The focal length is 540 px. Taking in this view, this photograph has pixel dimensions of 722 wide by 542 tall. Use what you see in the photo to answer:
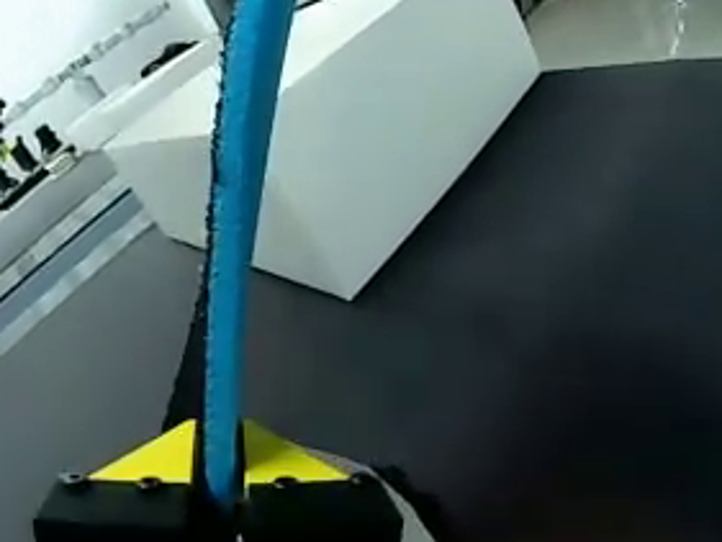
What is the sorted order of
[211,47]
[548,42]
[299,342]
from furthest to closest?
[548,42] → [211,47] → [299,342]

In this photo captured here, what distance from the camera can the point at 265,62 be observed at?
2.70 inches

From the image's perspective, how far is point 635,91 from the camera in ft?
1.25

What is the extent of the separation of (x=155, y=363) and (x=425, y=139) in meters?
0.28

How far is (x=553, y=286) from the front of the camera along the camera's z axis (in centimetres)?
28.8

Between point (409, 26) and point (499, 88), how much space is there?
0.12 meters

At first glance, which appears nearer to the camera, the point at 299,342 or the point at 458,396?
the point at 458,396

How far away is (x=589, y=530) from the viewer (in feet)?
0.59

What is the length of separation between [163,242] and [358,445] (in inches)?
18.40

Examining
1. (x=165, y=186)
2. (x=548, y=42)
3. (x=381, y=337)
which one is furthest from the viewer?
(x=548, y=42)

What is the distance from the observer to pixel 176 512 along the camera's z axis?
0.07 m

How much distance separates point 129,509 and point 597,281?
26.0 cm

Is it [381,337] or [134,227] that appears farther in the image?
[134,227]

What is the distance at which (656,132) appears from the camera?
1.090 feet

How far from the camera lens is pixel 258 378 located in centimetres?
35.0

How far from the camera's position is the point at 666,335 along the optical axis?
0.23m

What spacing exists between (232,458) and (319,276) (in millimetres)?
281

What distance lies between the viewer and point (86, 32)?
3.80m

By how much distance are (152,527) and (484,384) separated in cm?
21.4

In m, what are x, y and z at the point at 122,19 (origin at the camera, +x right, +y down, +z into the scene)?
(-1.980, -2.192, 3.960)

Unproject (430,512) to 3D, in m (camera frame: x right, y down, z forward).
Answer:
(0.035, 0.105, 0.220)

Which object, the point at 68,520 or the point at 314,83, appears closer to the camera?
the point at 68,520

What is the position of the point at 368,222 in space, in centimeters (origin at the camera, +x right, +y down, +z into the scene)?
(0.5, -3.3, 36.4)
